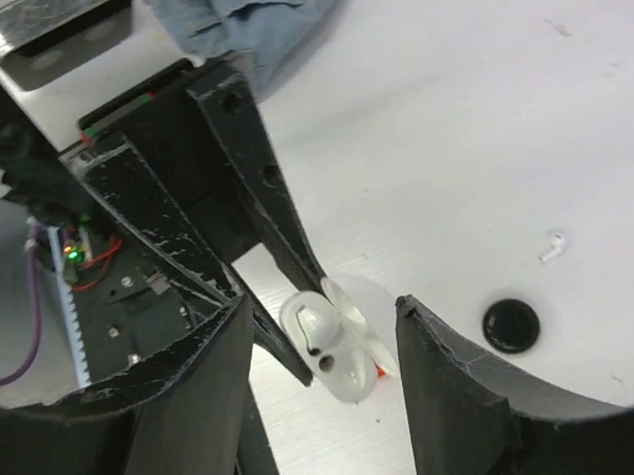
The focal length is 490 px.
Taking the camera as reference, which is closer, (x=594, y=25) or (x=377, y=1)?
(x=594, y=25)

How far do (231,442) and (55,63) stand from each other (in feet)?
0.415

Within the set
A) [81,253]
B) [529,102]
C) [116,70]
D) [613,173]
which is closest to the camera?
[116,70]

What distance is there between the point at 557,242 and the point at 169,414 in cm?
44.4

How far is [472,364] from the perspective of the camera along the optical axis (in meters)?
0.089

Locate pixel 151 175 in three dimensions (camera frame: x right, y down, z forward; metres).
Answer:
(-0.059, -0.022, 0.175)

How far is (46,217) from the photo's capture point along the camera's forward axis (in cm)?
41.9

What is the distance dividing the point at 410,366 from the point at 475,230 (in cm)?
36.6

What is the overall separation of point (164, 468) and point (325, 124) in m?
0.480

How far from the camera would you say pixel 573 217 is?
1.458 feet

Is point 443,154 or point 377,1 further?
point 377,1

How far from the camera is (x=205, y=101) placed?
175 millimetres

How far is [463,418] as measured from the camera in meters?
0.074

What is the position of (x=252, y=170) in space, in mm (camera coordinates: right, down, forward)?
(-25, -26, 193)

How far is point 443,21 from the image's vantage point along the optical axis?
0.529m

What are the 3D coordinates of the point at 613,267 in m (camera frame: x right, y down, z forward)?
(0.267, 0.027, 0.426)

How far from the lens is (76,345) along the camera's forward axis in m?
0.501

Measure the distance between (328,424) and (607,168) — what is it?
0.356 metres

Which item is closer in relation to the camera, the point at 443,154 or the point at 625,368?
the point at 625,368

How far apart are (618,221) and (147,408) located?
478 mm

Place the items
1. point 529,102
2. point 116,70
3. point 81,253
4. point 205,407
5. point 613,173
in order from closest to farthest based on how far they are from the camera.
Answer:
1. point 205,407
2. point 116,70
3. point 613,173
4. point 529,102
5. point 81,253

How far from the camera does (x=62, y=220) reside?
1.424 feet

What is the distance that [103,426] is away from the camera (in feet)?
0.163
